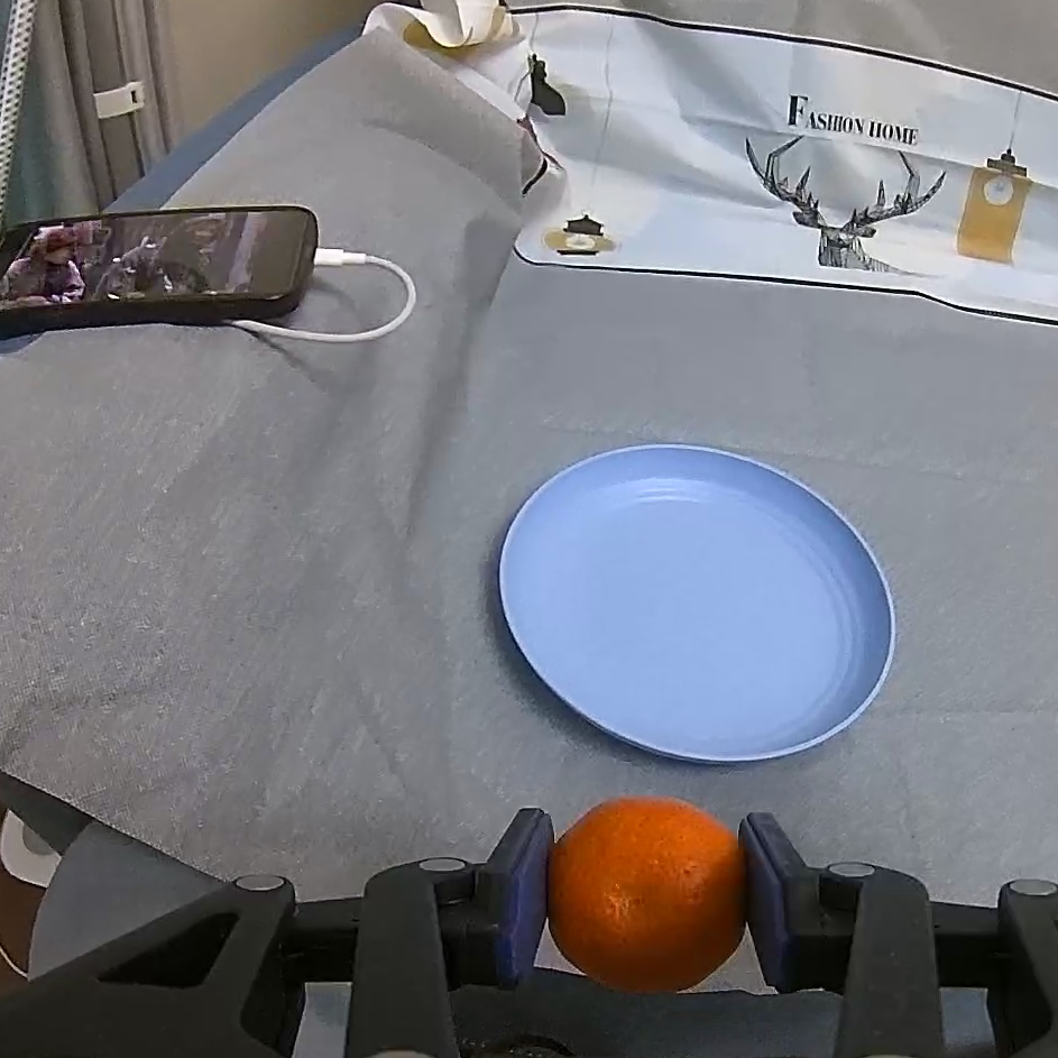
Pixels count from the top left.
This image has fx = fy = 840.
In which direction, left or right, would the black smartphone travel across the frame if it were brought toward the middle?
right
Would the black smartphone sit on the left once the photo is rotated through 180 degrees?
no
